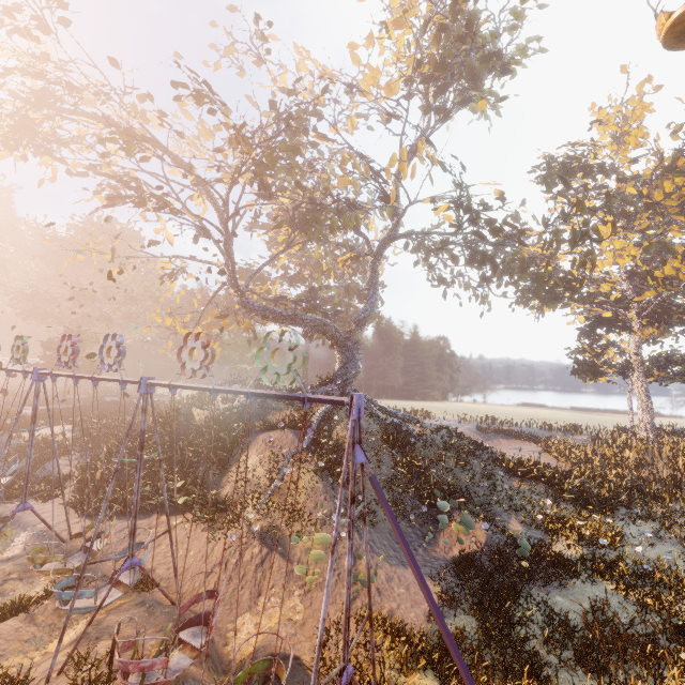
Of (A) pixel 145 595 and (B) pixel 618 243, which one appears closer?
(A) pixel 145 595

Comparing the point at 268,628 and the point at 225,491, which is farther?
the point at 225,491

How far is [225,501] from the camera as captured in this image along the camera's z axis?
14492 mm

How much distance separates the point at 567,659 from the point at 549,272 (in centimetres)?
1718

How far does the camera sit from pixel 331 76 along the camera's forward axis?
21.2m

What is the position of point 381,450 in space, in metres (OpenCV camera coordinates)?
(2.06, 5.66, 18.03)

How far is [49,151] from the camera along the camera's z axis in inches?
811

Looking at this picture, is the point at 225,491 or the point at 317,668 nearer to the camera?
the point at 317,668

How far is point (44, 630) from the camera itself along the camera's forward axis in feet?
28.6

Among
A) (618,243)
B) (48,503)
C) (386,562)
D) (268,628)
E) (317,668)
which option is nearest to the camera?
(317,668)

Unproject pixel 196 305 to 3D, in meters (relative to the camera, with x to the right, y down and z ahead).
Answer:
(-13.93, -3.52, 32.66)

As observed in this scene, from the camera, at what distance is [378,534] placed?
1360 centimetres

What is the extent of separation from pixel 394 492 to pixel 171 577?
30.0 ft

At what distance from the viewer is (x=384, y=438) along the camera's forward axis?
1839 cm

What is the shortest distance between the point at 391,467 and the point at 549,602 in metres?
7.92

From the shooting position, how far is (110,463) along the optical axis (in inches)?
688

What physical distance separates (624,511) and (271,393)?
19.2 meters

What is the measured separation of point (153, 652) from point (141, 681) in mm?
1804

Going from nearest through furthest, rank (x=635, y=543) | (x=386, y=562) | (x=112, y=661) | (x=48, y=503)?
(x=112, y=661)
(x=386, y=562)
(x=635, y=543)
(x=48, y=503)

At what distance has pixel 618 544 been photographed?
496 inches

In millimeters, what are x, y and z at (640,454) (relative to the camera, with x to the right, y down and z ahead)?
(21200, 7955, 24359)

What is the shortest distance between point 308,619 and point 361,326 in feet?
54.1

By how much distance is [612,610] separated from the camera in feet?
32.4
